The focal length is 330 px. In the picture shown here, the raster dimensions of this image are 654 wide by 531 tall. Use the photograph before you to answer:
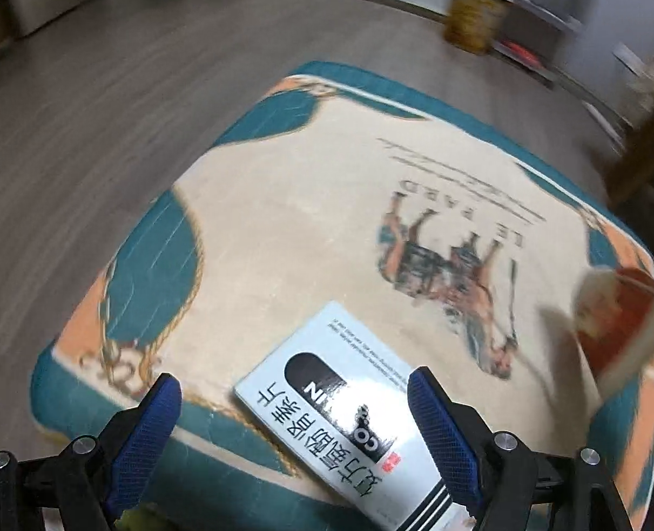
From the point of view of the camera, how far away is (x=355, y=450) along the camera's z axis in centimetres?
13.5

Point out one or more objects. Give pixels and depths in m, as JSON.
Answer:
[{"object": "white box", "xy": [350, 417], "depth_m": 0.143}]

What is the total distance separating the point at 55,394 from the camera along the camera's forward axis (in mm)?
133

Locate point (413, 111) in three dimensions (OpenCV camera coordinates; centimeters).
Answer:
(8.8, -15.3, 29.8)

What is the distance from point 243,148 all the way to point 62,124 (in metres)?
0.729

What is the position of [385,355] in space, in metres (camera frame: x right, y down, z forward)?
(0.030, 0.045, 0.161)

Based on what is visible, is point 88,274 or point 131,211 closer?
point 88,274

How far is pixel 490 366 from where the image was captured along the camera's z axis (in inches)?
7.33

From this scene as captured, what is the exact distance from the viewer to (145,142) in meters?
0.558

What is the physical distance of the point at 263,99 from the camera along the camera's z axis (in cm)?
27.9

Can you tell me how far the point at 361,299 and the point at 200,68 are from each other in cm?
83.2

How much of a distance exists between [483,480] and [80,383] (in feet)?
0.636

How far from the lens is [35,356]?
332 millimetres

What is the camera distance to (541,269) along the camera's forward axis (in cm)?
23.2

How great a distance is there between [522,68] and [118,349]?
1.622 m

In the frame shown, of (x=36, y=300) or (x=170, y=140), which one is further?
(x=170, y=140)

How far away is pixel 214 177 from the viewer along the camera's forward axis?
0.224 meters

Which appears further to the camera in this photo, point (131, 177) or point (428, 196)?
point (131, 177)
